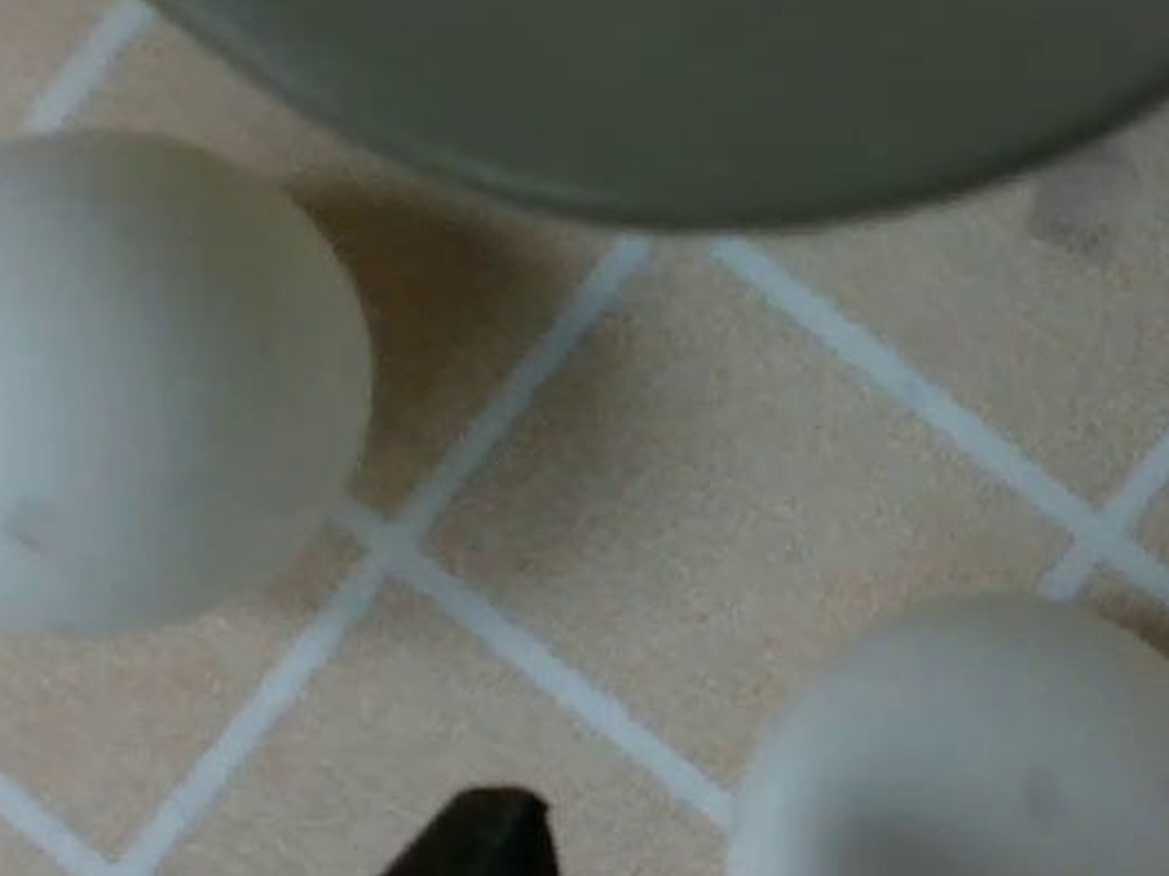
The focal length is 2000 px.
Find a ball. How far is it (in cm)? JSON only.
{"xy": [95, 354], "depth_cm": 14.1}
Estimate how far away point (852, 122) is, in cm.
8.4
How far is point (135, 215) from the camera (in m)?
0.146
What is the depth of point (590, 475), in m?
0.176
